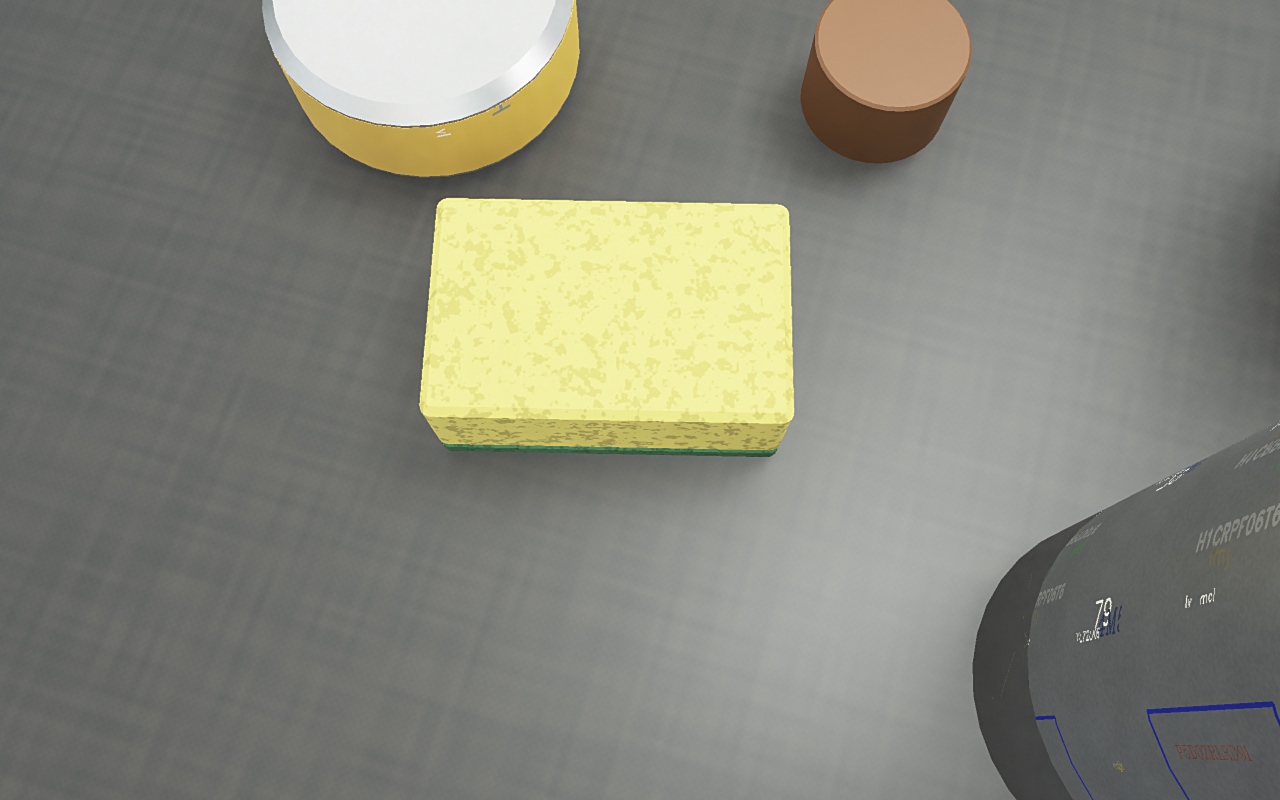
Q1. I'd like to know the width of the sponge.
A1. 3.5 inches

